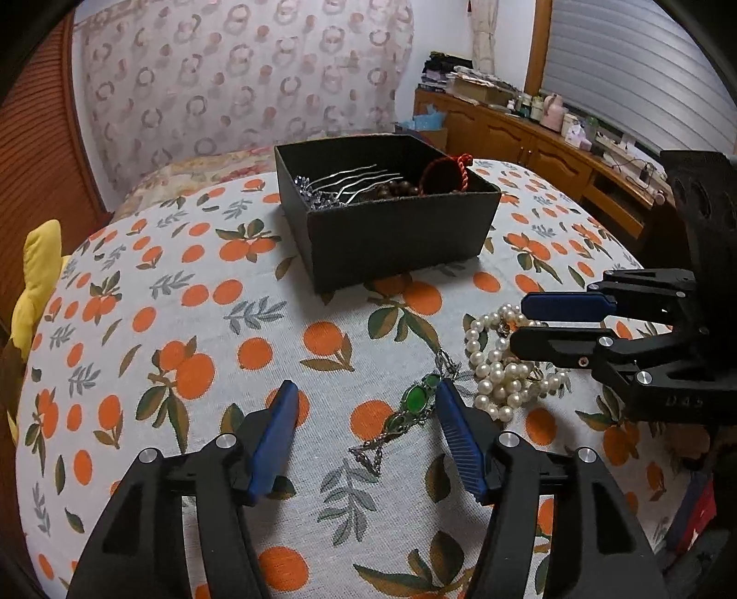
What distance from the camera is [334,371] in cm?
13.8

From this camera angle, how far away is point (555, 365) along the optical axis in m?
0.11

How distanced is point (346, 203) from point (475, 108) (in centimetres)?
179.1

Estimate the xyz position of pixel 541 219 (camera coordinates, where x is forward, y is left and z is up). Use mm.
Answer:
(266, -197, 107)

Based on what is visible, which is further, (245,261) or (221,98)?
(221,98)

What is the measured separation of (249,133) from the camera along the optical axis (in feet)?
5.10

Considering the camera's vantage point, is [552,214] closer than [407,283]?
No

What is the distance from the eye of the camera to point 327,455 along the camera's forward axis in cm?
11.1

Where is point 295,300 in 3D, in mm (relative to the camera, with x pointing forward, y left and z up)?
(166, 43, 8)

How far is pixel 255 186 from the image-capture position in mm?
264

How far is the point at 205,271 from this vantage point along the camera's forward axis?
7.00 inches

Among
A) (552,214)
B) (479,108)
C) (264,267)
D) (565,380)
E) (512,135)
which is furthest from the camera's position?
(479,108)

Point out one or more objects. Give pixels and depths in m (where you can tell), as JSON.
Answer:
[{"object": "silver hair comb", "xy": [343, 184], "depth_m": 0.208}, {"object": "ring-patterned curtain", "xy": [240, 78]}, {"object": "black box", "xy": [392, 230], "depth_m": 0.151}, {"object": "green-stone chain", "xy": [417, 398]}, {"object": "orange-printed cloth", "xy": [184, 322], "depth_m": 0.148}, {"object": "red cord bracelet", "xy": [449, 173]}]

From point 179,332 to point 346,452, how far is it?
0.393 ft

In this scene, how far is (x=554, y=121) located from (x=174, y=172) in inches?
78.93

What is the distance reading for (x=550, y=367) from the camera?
0.473ft

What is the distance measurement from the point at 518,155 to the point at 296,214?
157.8 cm

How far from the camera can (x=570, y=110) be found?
1.08 metres
